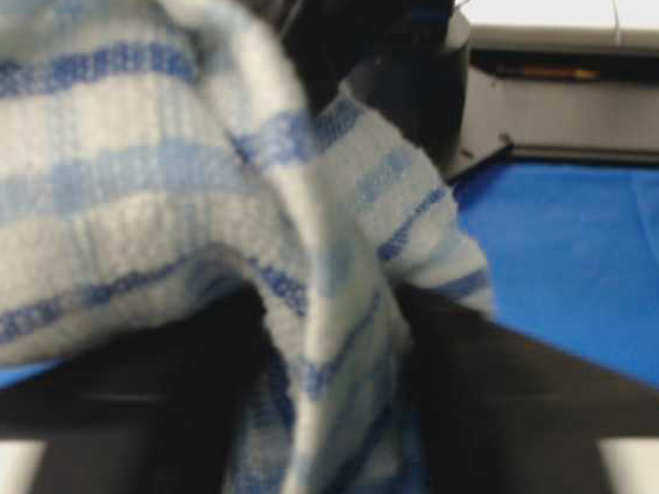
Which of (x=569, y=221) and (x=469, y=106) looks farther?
(x=469, y=106)

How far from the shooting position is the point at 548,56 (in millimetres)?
836

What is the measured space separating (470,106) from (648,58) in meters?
0.245

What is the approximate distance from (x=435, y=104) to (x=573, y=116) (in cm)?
18.3

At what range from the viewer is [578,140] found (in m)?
0.712

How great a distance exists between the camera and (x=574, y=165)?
67.2cm

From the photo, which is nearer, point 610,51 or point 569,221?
point 569,221

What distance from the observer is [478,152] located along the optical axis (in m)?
0.655

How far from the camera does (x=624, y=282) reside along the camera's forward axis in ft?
1.800

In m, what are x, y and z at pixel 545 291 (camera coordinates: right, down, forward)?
(0.152, 0.032, 0.539)

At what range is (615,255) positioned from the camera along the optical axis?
57.1 cm

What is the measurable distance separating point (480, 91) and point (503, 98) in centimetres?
2.4

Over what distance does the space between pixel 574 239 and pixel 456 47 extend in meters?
0.186

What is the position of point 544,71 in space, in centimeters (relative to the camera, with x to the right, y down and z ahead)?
(22.9, -18.8, 82.5)

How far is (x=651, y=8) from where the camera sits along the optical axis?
985mm

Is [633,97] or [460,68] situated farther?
[633,97]

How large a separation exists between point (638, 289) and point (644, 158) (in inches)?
6.98

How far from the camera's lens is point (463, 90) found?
66.9 cm

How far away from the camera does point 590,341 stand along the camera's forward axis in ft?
1.653

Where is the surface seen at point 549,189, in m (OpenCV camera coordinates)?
(0.182, -0.048, 0.633)

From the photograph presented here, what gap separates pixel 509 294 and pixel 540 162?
18.6 cm
